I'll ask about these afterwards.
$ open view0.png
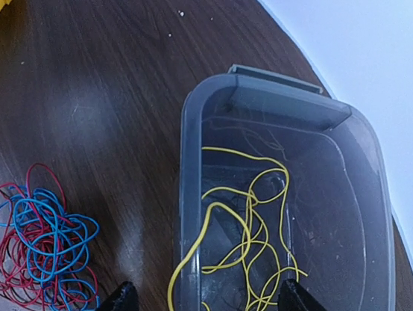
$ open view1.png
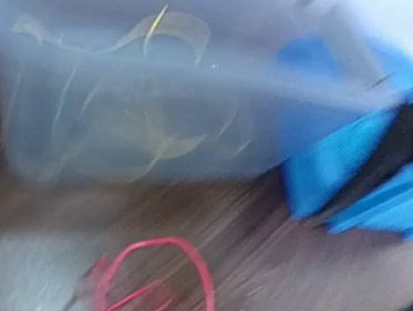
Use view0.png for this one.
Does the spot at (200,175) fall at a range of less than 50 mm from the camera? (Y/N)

N

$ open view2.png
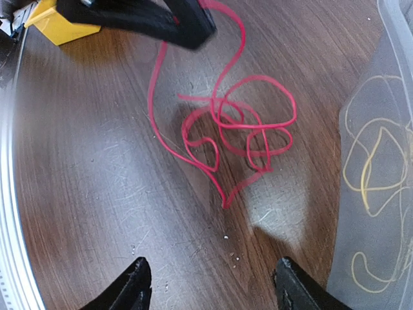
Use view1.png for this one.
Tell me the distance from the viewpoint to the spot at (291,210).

approximately 302 mm

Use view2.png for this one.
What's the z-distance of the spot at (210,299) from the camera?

approximately 168 mm

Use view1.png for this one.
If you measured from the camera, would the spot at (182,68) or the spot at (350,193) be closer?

the spot at (182,68)

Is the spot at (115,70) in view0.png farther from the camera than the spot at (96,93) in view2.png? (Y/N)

Y

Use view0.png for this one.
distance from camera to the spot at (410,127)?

approximately 306 mm

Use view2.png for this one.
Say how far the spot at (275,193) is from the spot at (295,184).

approximately 19 mm

